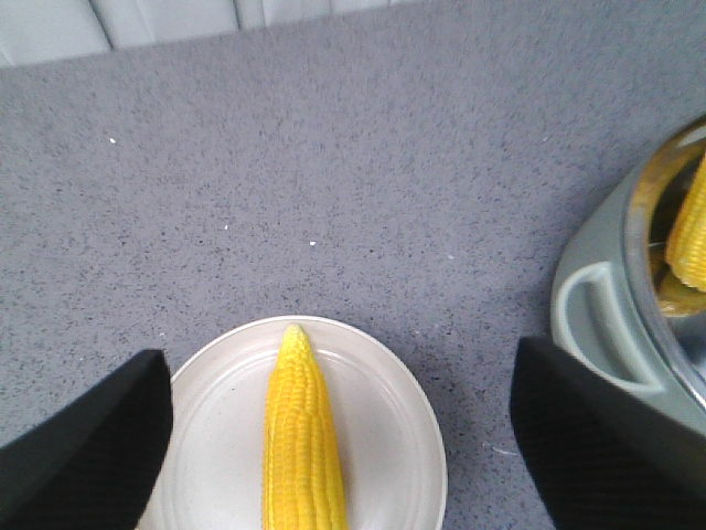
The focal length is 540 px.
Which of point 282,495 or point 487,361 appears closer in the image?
point 282,495

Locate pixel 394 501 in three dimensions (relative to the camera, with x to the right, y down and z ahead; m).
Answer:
(0.036, 0.162, 0.349)

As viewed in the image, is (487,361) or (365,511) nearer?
(365,511)

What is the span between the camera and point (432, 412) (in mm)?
357

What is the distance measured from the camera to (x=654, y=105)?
0.509 meters

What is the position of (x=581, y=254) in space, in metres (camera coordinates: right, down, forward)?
(0.147, 0.007, 0.333)

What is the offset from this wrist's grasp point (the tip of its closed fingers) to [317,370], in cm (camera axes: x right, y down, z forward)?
(-1.4, 5.4, 24.6)

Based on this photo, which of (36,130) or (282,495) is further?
(36,130)

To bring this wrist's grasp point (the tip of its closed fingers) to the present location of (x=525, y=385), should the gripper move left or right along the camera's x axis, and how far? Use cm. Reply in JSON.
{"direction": "right", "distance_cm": 3.8}

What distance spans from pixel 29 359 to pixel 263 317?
0.172m

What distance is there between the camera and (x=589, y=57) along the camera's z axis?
53.8 centimetres

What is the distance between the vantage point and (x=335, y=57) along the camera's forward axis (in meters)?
0.546

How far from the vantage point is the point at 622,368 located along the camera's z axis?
0.281m

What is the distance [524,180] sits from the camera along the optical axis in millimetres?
472

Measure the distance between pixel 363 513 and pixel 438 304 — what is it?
15.5 cm

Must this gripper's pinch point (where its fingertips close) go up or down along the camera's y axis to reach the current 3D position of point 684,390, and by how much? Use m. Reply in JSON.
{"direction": "down", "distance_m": 0.038}

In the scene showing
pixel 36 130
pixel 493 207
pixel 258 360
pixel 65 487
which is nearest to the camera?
pixel 65 487

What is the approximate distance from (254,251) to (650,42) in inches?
17.36

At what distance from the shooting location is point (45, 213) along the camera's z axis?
0.467 meters

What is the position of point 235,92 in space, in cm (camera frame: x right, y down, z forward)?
(-9.8, -14.5, 52.7)

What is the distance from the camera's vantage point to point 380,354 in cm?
37.7

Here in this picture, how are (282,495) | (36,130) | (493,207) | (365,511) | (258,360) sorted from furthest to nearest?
(36,130), (493,207), (258,360), (365,511), (282,495)

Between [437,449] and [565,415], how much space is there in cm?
27.0

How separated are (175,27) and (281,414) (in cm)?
40.0

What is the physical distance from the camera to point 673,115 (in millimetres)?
502

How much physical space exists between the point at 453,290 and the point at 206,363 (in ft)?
0.626

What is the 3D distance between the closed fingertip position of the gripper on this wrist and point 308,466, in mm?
225
